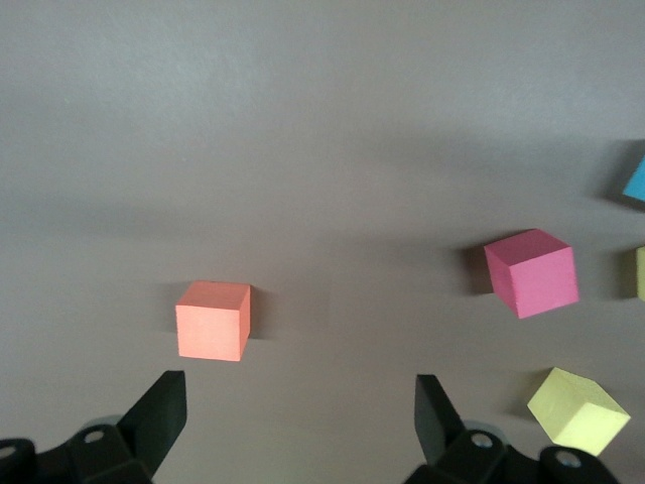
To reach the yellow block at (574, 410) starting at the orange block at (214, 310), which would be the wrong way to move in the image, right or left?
left
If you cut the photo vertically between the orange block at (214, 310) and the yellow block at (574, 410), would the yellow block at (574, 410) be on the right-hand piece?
yes
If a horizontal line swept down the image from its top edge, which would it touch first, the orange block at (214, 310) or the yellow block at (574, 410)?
the orange block
